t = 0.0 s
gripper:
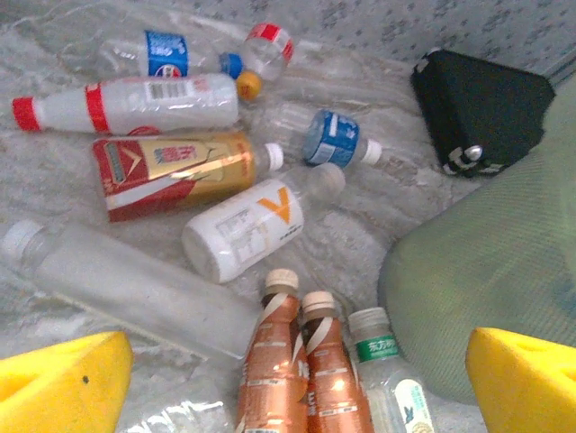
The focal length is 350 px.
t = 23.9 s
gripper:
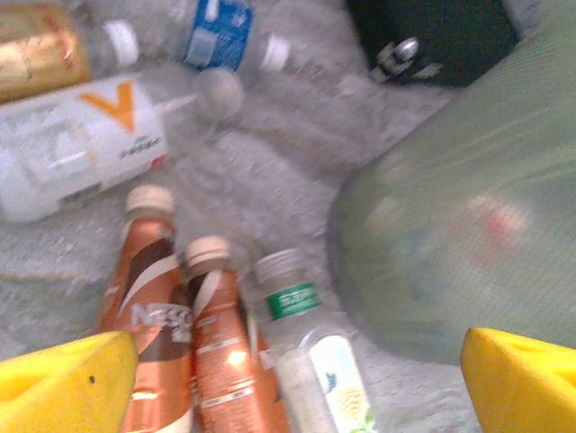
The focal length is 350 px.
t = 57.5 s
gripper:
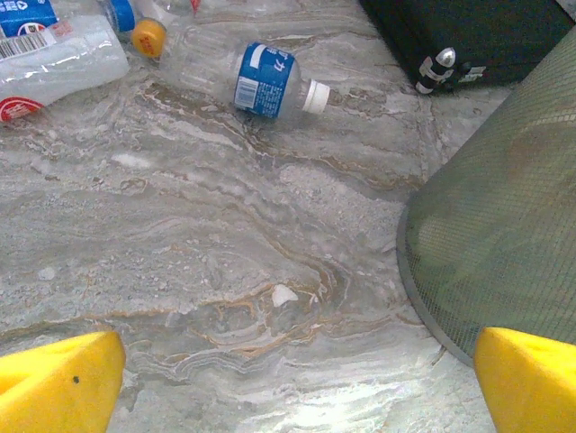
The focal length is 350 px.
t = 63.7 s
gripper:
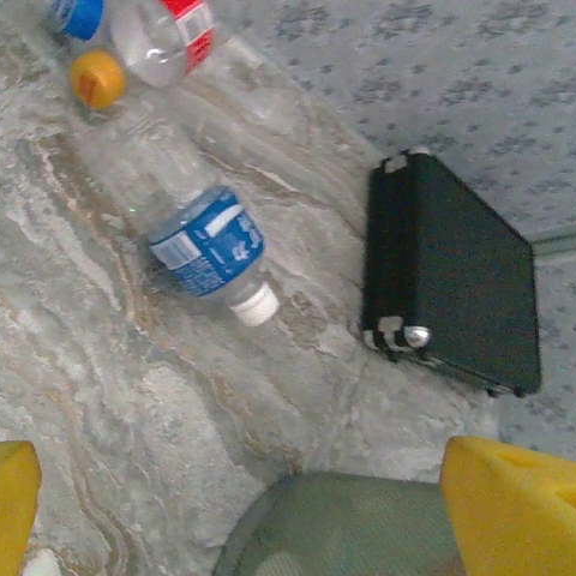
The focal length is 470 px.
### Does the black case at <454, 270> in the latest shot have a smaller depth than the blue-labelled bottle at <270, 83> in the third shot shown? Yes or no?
no

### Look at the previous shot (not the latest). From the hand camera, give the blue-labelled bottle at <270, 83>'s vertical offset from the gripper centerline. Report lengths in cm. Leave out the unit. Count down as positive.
-4.3

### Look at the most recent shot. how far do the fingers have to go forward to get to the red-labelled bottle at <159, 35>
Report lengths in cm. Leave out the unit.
25.8

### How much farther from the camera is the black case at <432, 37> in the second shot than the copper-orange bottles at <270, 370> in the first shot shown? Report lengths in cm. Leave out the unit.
14.1

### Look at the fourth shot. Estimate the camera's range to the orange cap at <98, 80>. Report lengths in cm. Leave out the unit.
26.8

